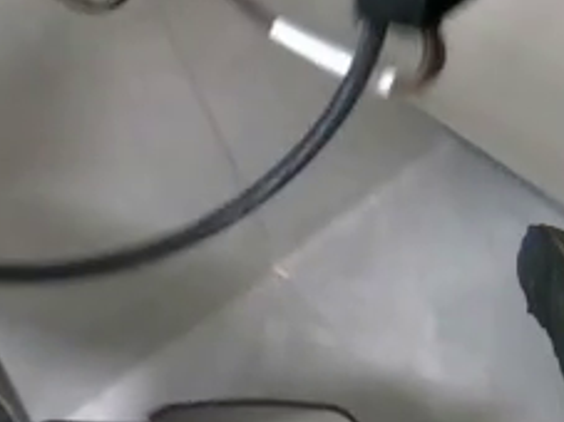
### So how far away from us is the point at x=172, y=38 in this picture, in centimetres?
78.2cm

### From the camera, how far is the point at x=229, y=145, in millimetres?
882mm

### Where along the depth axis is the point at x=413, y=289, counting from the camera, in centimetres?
95.3cm

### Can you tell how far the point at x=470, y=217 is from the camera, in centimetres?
98.9cm

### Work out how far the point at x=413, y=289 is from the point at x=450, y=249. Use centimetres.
6.5cm

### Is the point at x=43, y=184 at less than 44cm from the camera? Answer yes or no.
No

